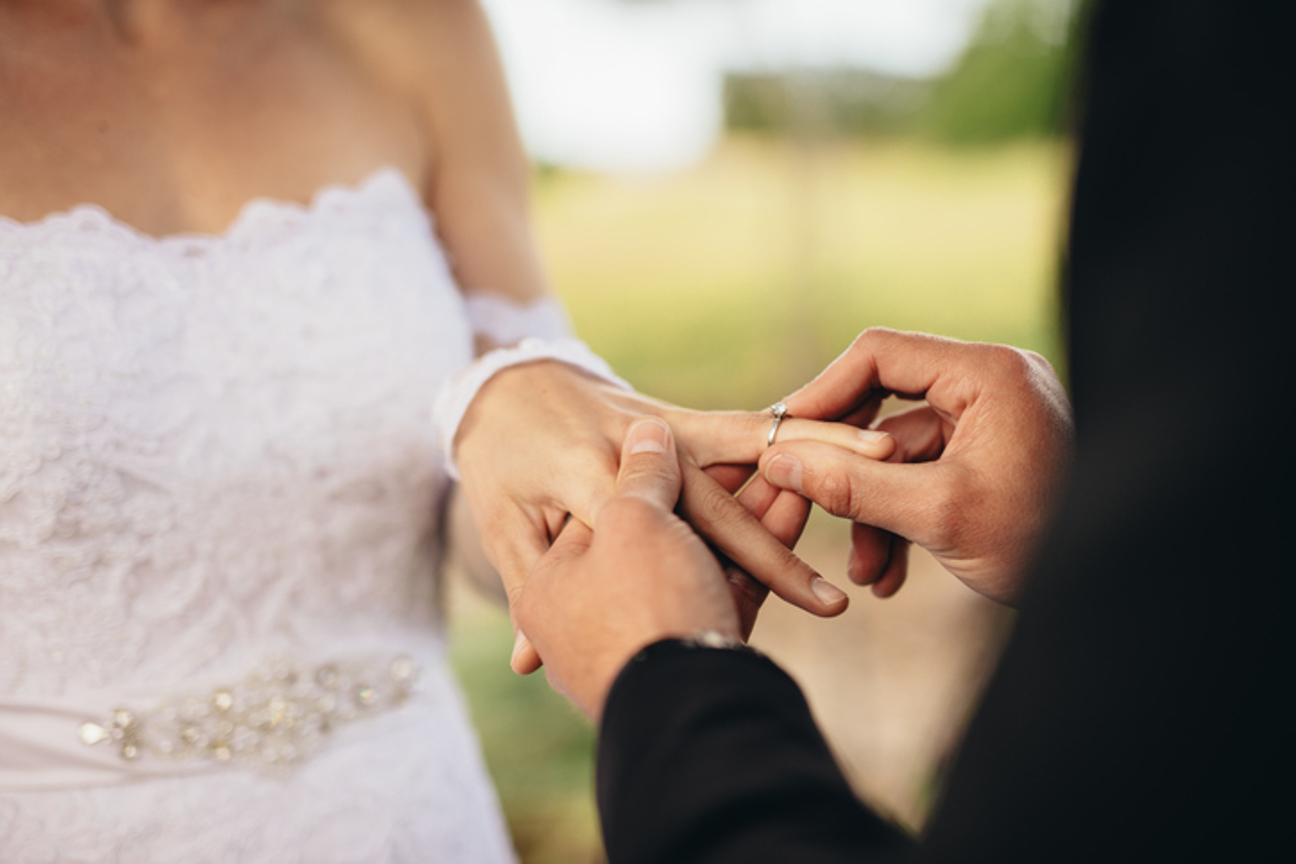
[request] How far is the rhinestone embellishment from where the picture was taken? Use centimeters. Roughly is fine.
[reply] It's about 53cm away.
